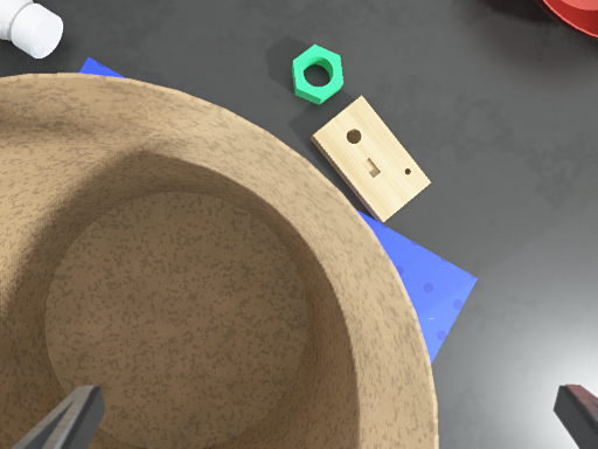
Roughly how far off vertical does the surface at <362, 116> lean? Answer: ~90 degrees
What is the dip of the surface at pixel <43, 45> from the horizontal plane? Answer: ~90 degrees
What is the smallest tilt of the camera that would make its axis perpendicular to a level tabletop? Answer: ~4 degrees
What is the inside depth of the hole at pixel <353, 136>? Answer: ~0.014 m
